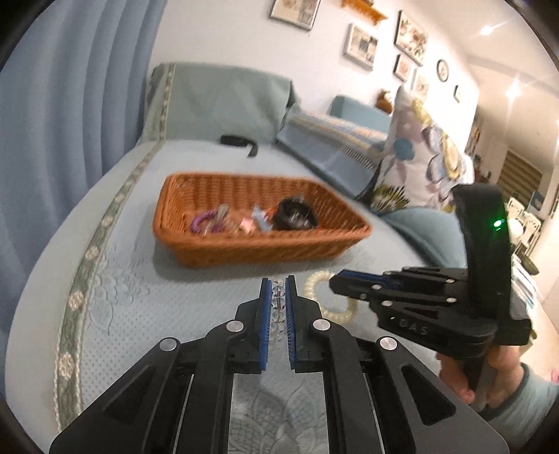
- Give me the range from the camera to the spot at (240, 353).
1) 6.6 centimeters
2) 3.1 centimeters
- 1
- Give me the range from the camera to the spot at (100, 285).
1) 18.3 centimeters
2) 10.3 centimeters
3) 32.5 centimeters
- 1
- Give me the range from the camera to the spot at (367, 326).
1) 22.2 centimeters
2) 10.4 centimeters
- 1
- Give me the range from the camera to the spot at (287, 242).
1) 36.0 centimeters
2) 56.5 centimeters
3) 22.9 centimeters
4) 88.8 centimeters
- 3
- Give me the range from the camera to the spot at (241, 76).
1) 48.3 centimeters
2) 93.6 centimeters
- 2
- Give me the range from the camera to the spot at (354, 178).
1) 341.8 centimeters
2) 195.7 centimeters
3) 64.1 centimeters
4) 112.0 centimeters
- 3
- The spot at (100, 285) from the spot at (367, 326), distance?
1) 15.8 centimeters
2) 32.2 centimeters
- 2
- How far is the spot at (202, 139) from where the picture was taken?
1) 98.7 centimeters
2) 231.5 centimeters
3) 151.1 centimeters
- 1
